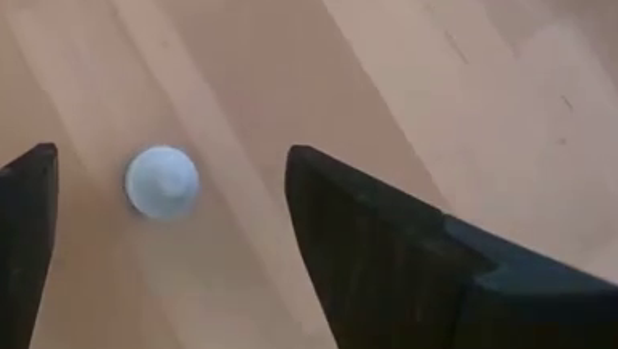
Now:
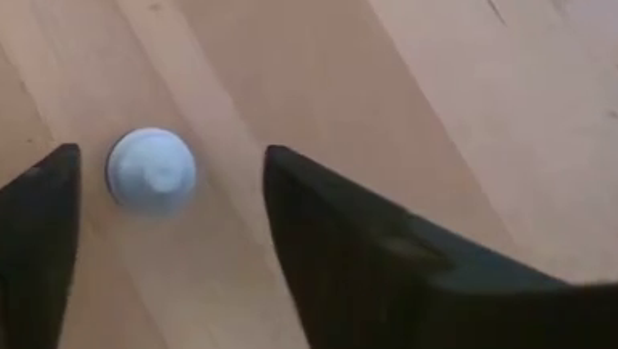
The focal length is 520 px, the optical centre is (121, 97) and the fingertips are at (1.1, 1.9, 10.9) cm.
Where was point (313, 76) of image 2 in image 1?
[300, 103]
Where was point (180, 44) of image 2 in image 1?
[186, 74]
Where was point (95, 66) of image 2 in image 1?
[114, 92]
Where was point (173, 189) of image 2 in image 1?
[180, 197]
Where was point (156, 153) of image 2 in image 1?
[165, 166]
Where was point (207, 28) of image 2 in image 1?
[209, 61]
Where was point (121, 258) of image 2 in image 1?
[136, 260]
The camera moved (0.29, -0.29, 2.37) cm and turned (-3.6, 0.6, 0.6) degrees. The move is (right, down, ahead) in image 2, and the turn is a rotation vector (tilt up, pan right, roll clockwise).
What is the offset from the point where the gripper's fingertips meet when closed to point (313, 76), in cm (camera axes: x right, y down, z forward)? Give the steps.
Same point in image 1: (300, 103)
Lens distortion: small
Corrected for the turn = (300, 103) rotated by (3.6, -0.6, -0.6) degrees = (294, 68)
Disparity in x = 294 − 313 = -19 px
Pixels from centre = 294 − 121 = 173 px
Depth = (focal length × move right − pixels from centre × move ahead) / disparity = (520 × 0.29 − 173 × 2.37) / (-19) = (150.8 − 410.01) / (-19) = -259.21 / (-19) = 13.6 cm
Right of the camera = (x − centre x) × depth / focal length = (313 − 121) × 13.6 / 520 = 5.0 cm
Down from the camera = (y − centre y) × depth / focal length = (76 − 97) × 13.6 / 520 = -0.5 cm
Offset = (right, down, depth) − fingertips = (5.0, -0.5, 13.6) − (1.1, 1.9, 10.9) = (3.9, -2.4, 2.7) cm
If I closed now, would that point be between the fingertips? no
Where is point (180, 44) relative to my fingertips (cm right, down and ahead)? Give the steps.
Same point in image 1: (186, 74)
Lens distortion: small
Corrected for the turn = (186, 74) rotated by (3.6, -0.6, -0.6) degrees = (180, 41)
Disparity in y = 41 − 44 = -3 px, too small to triangulate
Depth ≈ 13.8 cm
Right of the camera = (x − centre x) × depth / focal length = (180 − 121) × 13.8 / 520 = 1.6 cm
Down from the camera = (y − centre y) × depth / focal length = (44 − 97) × 13.8 / 520 = -1.4 cm
Offset = (right, down, depth) − fingertips = (1.6, -1.4, 13.8) − (1.1, 1.9, 10.9) = (0.5, -3.3, 2.9) cm
If I closed now, would that point be between the fingertips? no
